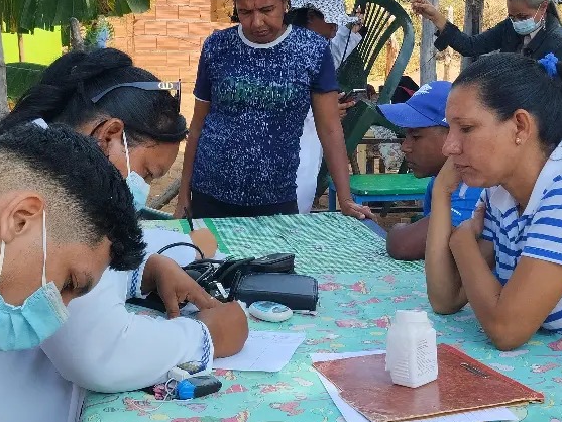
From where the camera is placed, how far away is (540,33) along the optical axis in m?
5.56

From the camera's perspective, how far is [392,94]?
6684 millimetres

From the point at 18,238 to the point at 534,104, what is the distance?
1326 mm

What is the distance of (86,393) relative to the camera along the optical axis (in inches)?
68.7

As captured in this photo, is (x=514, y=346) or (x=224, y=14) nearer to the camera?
(x=514, y=346)

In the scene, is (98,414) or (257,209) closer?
(98,414)

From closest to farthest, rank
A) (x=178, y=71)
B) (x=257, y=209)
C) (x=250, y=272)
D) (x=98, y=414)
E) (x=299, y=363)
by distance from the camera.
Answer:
(x=98, y=414), (x=299, y=363), (x=250, y=272), (x=257, y=209), (x=178, y=71)

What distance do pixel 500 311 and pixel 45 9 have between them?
507cm

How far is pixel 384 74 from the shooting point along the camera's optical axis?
1756 centimetres

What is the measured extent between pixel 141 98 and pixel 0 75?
2.65 meters

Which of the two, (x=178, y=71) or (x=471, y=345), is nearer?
(x=471, y=345)

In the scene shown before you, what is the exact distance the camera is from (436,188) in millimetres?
2440

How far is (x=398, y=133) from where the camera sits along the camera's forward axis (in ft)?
21.4

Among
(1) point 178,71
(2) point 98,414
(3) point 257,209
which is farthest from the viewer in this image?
(1) point 178,71

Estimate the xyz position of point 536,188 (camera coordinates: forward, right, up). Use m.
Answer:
(2.07, 0.60, 0.05)

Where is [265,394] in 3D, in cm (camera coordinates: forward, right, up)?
(172, -3, -36)

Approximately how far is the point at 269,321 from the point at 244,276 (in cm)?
24

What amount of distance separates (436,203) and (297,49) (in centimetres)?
136

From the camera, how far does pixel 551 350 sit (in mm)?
1979

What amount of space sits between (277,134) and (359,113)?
245 centimetres

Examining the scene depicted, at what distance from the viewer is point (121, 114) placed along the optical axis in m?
2.07

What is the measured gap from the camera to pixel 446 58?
16853 mm

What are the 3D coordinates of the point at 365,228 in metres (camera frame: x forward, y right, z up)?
(3.41, 0.33, -0.07)
